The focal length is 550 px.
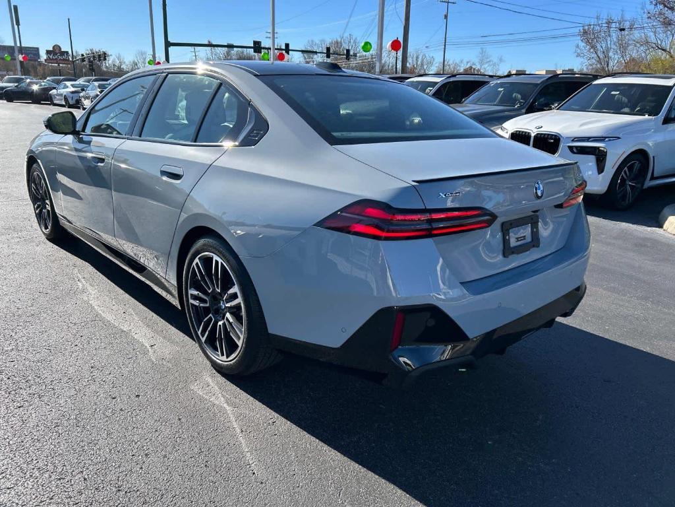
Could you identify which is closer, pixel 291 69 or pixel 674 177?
pixel 291 69

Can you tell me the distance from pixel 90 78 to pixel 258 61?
3965cm

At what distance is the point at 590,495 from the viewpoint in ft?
7.55

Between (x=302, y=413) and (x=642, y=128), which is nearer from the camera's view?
(x=302, y=413)

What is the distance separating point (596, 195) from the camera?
7.75 metres

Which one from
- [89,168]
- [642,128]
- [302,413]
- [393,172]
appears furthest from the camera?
[642,128]

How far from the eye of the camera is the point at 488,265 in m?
2.42

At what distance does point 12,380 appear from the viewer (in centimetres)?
301

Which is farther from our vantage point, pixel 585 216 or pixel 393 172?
pixel 585 216

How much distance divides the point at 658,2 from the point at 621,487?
1061 inches

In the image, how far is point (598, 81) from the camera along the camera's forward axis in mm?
9281

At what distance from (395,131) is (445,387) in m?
1.44

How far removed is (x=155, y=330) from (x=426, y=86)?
12.0 m

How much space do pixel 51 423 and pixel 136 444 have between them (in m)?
0.47

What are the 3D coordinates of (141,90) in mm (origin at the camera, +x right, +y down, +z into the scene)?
(-1382, -1145, 3889)

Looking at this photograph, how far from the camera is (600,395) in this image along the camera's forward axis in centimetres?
305

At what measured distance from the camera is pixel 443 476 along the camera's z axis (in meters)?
2.38

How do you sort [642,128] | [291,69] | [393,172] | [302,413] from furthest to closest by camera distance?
[642,128] → [291,69] → [302,413] → [393,172]

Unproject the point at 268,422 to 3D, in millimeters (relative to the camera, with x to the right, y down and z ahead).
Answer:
(-340, 832, 2725)

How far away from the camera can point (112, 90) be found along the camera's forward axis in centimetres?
436

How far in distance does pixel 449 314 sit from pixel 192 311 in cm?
165

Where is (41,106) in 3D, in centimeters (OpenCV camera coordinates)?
(-1723, -855, 3216)

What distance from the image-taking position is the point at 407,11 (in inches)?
1025
